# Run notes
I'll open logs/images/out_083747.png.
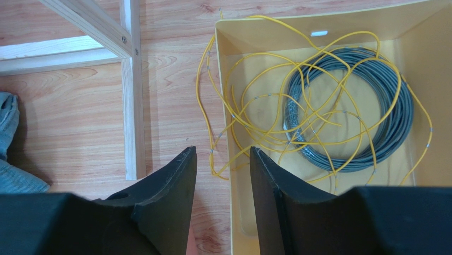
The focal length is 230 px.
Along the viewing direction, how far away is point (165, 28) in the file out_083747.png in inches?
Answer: The depth is 10.1 inches.
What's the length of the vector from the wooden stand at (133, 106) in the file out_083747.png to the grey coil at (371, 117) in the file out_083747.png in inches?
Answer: I get 9.4 inches.
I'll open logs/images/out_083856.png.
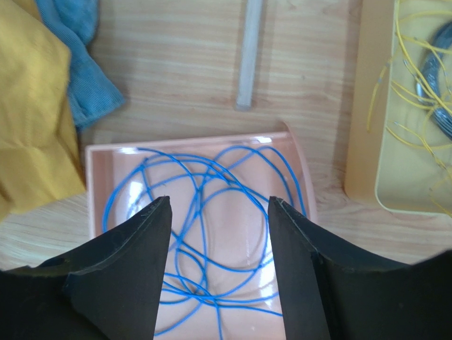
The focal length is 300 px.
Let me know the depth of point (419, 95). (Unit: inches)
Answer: Somewhere near 10.8 inches.
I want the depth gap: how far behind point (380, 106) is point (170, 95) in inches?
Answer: Depth difference is 1.8 inches.
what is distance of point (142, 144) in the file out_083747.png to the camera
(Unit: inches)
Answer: Maybe 9.5 inches.
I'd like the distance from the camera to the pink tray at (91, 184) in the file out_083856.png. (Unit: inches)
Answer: The depth is 9.4 inches.
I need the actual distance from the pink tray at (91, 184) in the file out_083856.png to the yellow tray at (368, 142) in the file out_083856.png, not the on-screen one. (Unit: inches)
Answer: ~8.6 inches
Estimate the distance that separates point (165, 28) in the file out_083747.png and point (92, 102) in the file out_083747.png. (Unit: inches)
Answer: 4.6 inches or so.
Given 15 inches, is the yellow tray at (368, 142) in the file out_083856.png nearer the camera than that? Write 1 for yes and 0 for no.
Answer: 1
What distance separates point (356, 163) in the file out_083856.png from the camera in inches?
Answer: I'd say 9.9 inches.
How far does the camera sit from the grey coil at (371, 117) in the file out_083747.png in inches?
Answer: The grey coil at (371, 117) in the file out_083747.png sits about 8.9 inches away.
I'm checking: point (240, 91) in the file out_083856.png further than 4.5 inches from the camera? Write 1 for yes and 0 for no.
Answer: 1
